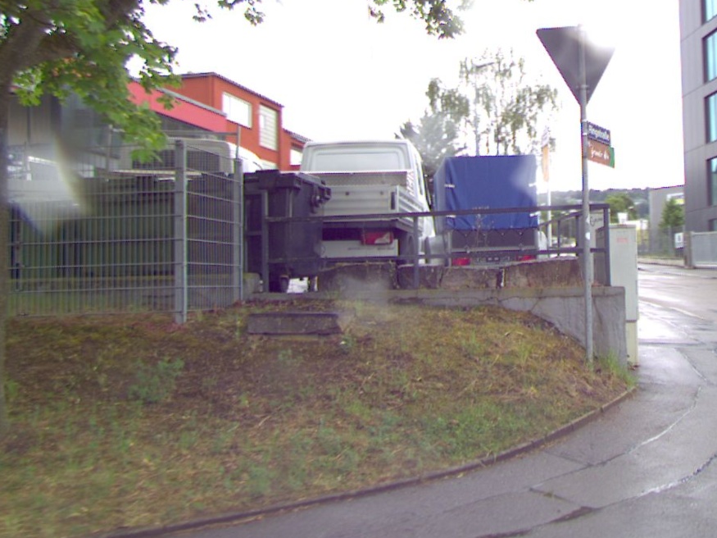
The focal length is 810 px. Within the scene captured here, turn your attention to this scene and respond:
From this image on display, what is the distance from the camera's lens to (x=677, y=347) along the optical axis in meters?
9.05

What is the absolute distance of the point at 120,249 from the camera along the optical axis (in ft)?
29.4

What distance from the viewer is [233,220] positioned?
8149mm

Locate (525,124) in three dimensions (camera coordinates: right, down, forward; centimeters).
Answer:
(930, -772, 4419)

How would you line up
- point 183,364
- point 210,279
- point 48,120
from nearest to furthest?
1. point 183,364
2. point 210,279
3. point 48,120

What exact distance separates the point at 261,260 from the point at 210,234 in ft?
1.87

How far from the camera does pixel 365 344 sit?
267 inches

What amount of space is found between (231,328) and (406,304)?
1.62m

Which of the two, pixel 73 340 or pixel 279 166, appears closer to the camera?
pixel 73 340

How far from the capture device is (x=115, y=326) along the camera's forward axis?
7.25 meters

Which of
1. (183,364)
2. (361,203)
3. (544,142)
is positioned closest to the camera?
(183,364)

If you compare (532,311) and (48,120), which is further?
(48,120)

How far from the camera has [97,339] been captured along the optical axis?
713 centimetres

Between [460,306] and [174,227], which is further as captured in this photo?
[174,227]

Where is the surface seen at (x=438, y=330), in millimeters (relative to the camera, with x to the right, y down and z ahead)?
(705, 502, 6994)

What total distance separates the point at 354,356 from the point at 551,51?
313 centimetres

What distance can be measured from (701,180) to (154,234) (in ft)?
172

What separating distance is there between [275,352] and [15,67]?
2721 millimetres

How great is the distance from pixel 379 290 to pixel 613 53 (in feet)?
10.00

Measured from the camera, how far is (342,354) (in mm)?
6695

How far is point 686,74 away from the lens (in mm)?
55921

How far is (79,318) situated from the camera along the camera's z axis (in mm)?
7452

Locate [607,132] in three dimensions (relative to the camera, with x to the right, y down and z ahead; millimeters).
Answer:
(2340, -1228, 7361)
